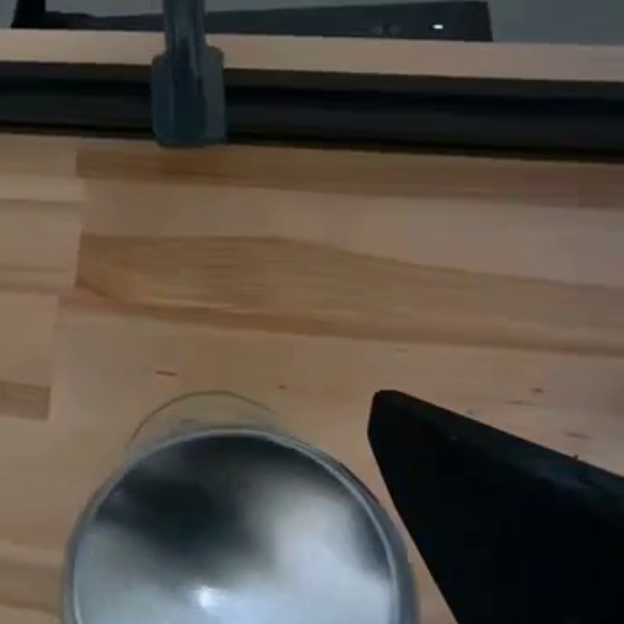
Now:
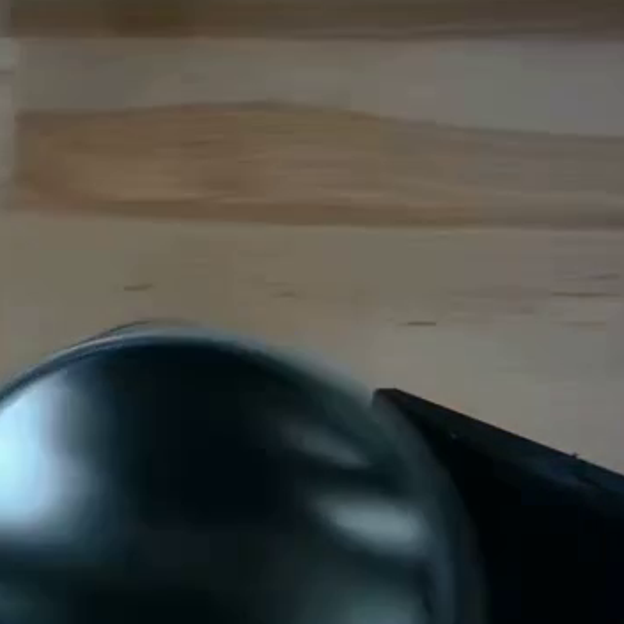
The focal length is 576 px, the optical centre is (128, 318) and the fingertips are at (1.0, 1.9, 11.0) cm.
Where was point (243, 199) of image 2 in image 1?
[252, 311]
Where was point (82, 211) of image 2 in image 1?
[126, 312]
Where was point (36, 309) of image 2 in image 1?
[89, 383]
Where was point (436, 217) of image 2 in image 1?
[409, 334]
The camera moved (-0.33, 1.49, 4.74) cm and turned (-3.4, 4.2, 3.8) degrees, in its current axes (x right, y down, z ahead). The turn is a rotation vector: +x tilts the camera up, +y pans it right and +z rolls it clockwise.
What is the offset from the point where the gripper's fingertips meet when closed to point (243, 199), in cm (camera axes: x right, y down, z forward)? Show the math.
Same point in image 1: (252, 311)
Lens distortion: small
With the camera's turn undone = (252, 311) rotated by (3.4, -4.2, -3.8) degrees = (207, 270)
Disparity in y = 270 − 199 = 71 px
Pixels from centre = 270 − 318 = -48 px
Depth = (focal length × move down − pixels from centre × move ahead) ÷ disparity = (576 × 1.49 − (-48) × 4.74) ÷ 71 = (858.24 − (-227.52)) ÷ 71 = 1085.76 ÷ 71 = 15.3 cm
Right of the camera = (x − centre x) × depth ÷ focal length = (243 − 128) × 15.3 ÷ 576 = 3.1 cm
Down from the camera = (y − centre y) × depth ÷ focal length = (199 − 318) × 15.3 ÷ 576 = -3.2 cm
From the fingertips = (right, down, depth) − fingertips = (3.1, -3.2, 15.3) − (1.0, 1.9, 11.0) = (2.1, -5.1, 4.3) cm
Is that point where the fingertips would close? no
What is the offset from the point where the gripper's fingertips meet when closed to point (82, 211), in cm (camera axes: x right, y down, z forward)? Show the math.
Same point in image 1: (126, 312)
Lens distortion: small
With the camera's turn undone = (126, 312) rotated by (3.4, -4.2, -3.8) degrees = (82, 279)
Disparity in y = 279 − 211 = 68 px
Pixels from centre = 279 − 318 = -39 px
Depth = (focal length × move down − pixels from centre × move ahead) ÷ disparity = (576 × 1.49 − (-39) × 4.74) ÷ 68 = (858.24 − (-184.86)) ÷ 68 = 1043.1 ÷ 68 = 15.3 cm
Right of the camera = (x − centre x) × depth ÷ focal length = (82 − 128) × 15.3 ÷ 576 = -1.2 cm
Down from the camera = (y − centre y) × depth ÷ focal length = (211 − 318) × 15.3 ÷ 576 = -2.8 cm
From the fingertips = (right, down, depth) − fingertips = (-1.2, -2.8, 15.3) − (1.0, 1.9, 11.0) = (-2.2, -4.7, 4.3) cm
Is that point where the fingertips would close? no
